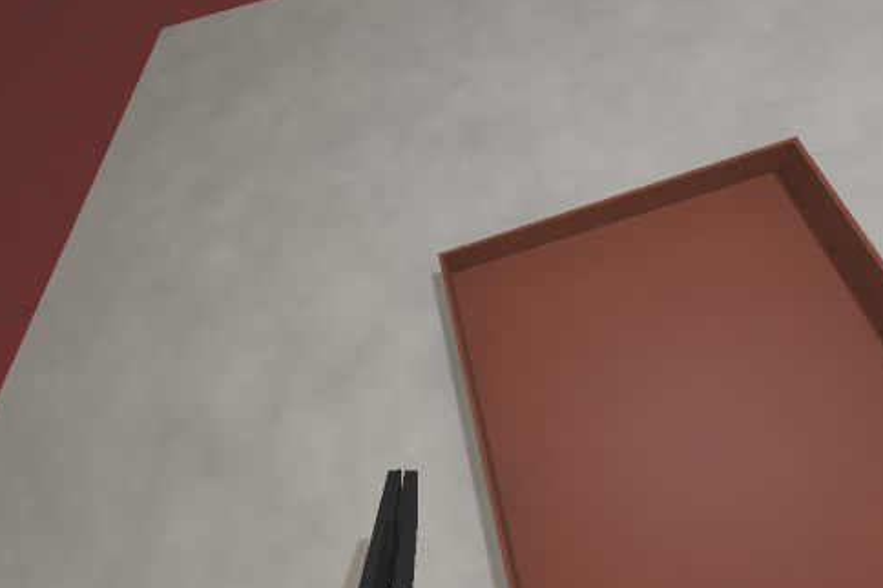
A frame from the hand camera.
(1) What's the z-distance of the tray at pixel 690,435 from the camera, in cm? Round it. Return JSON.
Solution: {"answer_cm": 24}
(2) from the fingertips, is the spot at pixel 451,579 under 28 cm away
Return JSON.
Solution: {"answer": true}
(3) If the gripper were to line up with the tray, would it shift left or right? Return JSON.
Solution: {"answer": "right"}
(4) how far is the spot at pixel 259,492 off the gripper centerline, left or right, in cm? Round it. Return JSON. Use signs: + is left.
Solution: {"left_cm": 11}
